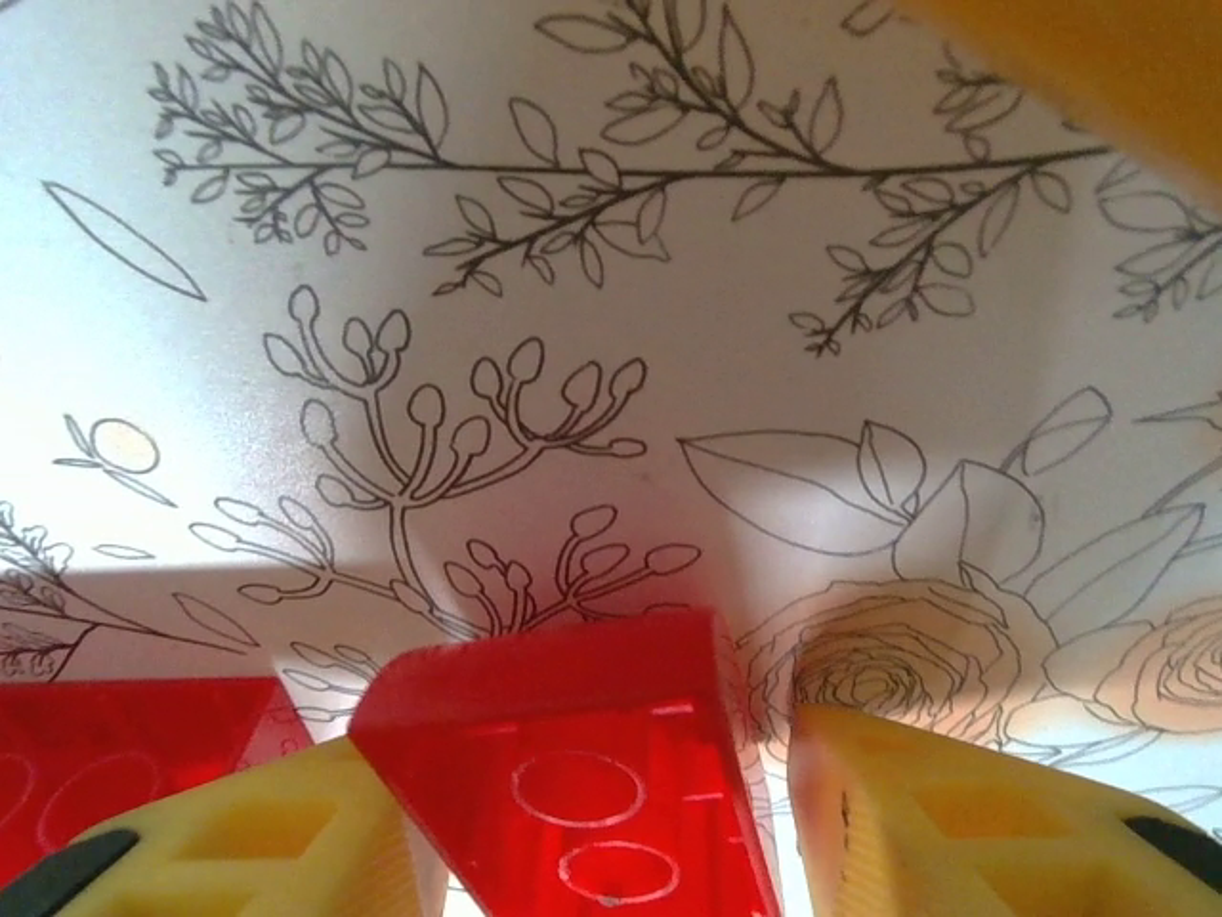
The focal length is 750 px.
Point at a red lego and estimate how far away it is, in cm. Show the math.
Location: (556, 755)
Opposite edges: (408, 811), (738, 760)
Apparent span = √((738 − 408)² + (811 − 760)²) = 334 px
Actual span ≈ 3.3 cm
Depth = focal length × actual span ÷ apparent span = 750 × 3.3 ÷ 334 = 7.4 cm
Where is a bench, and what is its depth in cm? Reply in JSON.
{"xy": [575, 287], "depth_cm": 6.4}
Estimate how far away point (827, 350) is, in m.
0.066
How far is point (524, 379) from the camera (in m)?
0.069
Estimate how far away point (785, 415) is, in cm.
7.0
